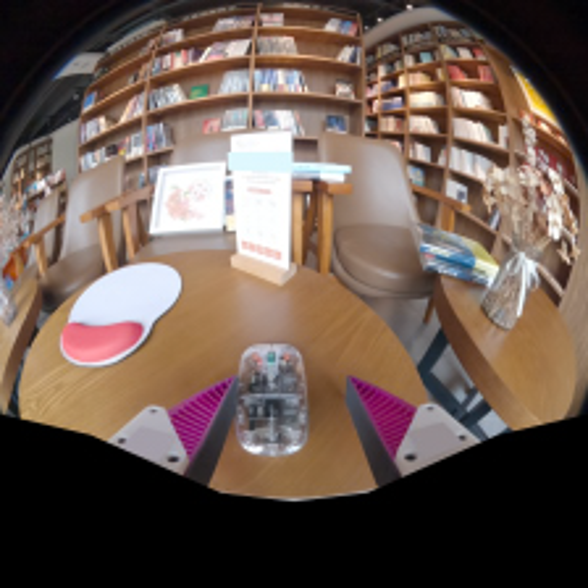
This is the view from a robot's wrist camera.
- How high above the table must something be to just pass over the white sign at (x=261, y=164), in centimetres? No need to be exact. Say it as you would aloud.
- twenty-one centimetres
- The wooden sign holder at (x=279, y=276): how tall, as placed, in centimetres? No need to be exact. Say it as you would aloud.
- two centimetres
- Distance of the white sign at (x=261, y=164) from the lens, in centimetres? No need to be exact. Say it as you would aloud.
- twenty-eight centimetres
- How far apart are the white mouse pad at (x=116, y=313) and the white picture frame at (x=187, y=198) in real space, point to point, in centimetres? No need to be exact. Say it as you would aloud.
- sixty-seven centimetres
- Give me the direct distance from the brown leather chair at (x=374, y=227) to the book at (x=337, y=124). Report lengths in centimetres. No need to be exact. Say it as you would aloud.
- one hundred twenty-eight centimetres
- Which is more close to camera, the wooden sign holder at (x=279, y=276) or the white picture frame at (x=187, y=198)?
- the wooden sign holder
